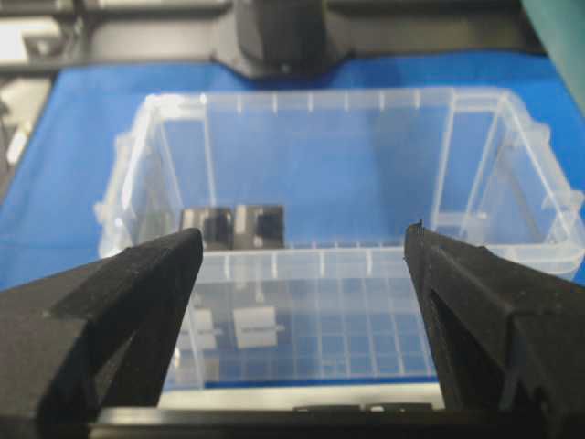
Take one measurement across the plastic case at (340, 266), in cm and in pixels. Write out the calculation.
Physical size ≈ 23.6 cm
Endpoints: (336, 90), (344, 379)
Apparent size = √((344 - 336)² + (379 - 90)²) = 289 px
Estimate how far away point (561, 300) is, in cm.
9.2
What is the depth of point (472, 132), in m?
0.50
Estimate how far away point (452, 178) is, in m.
0.54
